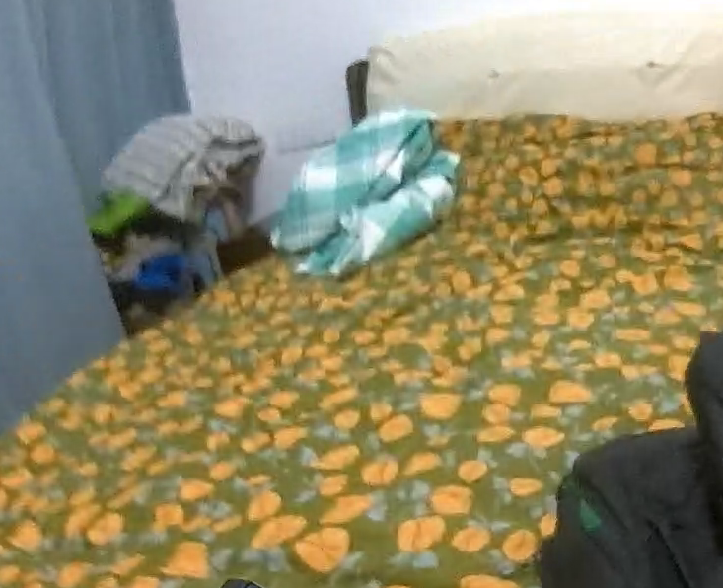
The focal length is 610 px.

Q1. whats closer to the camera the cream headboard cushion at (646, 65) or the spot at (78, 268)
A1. The cream headboard cushion at (646, 65)

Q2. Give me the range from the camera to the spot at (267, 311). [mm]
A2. 1011 mm

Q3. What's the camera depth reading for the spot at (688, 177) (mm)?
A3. 1131 mm

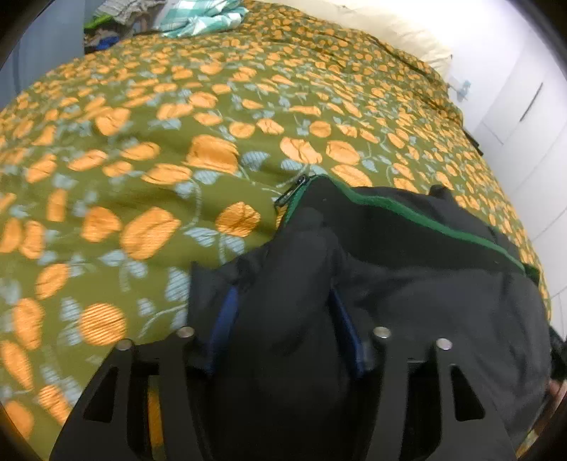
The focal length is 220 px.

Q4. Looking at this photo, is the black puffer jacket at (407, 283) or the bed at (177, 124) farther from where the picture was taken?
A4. The bed

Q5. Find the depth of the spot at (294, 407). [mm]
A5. 68 mm

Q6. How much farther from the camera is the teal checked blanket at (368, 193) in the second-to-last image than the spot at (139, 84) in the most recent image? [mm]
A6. 1160 mm

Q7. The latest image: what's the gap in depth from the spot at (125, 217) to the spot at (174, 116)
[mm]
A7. 54 mm

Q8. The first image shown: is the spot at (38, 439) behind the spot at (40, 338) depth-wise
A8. Nope

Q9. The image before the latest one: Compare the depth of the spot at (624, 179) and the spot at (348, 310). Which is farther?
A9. The spot at (624, 179)

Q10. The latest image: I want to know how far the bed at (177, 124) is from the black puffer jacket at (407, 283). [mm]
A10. 241 mm

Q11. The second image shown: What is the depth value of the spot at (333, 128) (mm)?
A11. 267 mm

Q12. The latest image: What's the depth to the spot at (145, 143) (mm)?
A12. 166 mm

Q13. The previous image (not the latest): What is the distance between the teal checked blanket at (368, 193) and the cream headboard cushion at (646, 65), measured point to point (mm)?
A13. 793 mm

